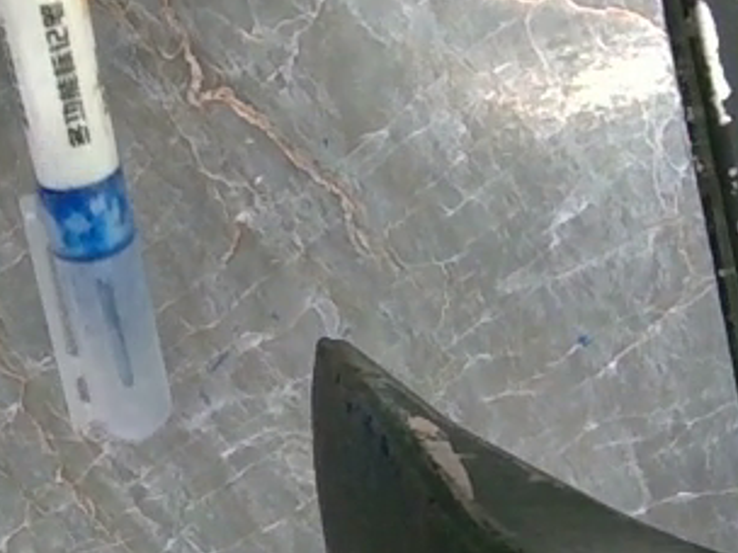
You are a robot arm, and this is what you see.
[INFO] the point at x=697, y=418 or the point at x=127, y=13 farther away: the point at x=697, y=418
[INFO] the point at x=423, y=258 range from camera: 11.2 inches
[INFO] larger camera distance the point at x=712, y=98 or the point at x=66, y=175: the point at x=712, y=98
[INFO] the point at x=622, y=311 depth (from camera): 11.4 inches
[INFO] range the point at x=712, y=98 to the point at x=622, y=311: 2.2 inches
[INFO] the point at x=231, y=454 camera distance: 11.9 inches
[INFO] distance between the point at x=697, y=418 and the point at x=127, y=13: 7.2 inches
